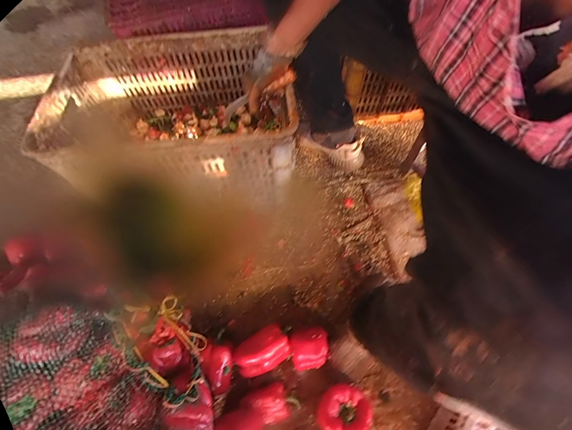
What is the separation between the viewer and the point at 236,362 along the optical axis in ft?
1.747

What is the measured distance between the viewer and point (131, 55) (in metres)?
0.673

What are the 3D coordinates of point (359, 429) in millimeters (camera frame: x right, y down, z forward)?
(134, 389, 474)

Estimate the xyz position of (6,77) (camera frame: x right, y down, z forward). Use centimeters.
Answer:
(-101.3, -49.8, 94.9)

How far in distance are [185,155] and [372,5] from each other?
503 mm

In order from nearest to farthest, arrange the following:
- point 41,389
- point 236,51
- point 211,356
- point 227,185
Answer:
point 41,389
point 211,356
point 227,185
point 236,51

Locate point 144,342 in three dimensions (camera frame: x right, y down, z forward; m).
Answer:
(-0.255, 0.229, 0.472)

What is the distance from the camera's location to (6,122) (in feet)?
2.918

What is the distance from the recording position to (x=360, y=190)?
76.4 cm

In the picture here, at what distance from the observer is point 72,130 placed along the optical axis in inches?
23.10

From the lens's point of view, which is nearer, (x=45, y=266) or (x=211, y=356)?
(x=211, y=356)

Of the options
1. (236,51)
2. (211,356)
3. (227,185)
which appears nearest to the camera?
(211,356)

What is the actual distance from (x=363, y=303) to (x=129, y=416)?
428 mm

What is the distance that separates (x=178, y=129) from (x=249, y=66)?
28.3 cm

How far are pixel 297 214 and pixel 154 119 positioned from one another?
54.8cm

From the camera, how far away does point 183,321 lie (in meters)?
0.522

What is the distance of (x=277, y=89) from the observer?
0.544 metres

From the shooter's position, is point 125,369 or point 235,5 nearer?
point 125,369

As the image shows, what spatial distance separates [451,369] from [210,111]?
0.853 m

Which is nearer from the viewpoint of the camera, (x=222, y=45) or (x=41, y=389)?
(x=41, y=389)

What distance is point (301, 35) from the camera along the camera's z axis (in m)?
0.454

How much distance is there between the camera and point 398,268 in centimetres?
65.8

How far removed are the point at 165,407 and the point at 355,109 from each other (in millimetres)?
755
